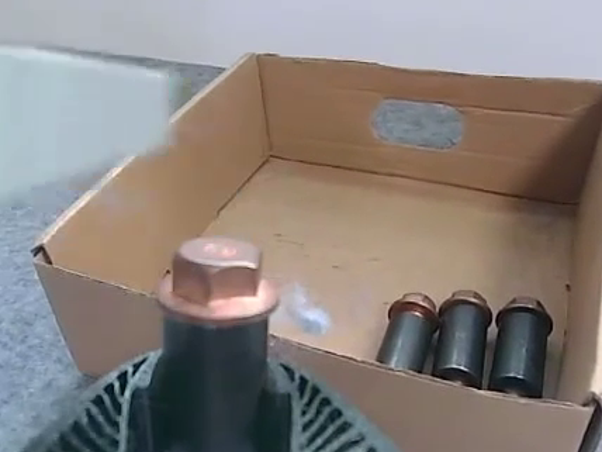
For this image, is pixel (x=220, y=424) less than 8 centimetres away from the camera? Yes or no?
no
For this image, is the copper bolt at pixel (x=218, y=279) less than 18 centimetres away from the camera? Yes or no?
yes
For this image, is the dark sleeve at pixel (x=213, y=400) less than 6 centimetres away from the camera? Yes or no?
no
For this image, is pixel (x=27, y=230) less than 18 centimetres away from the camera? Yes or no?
no
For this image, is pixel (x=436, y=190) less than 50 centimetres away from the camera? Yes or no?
yes
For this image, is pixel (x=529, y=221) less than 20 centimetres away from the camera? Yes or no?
no
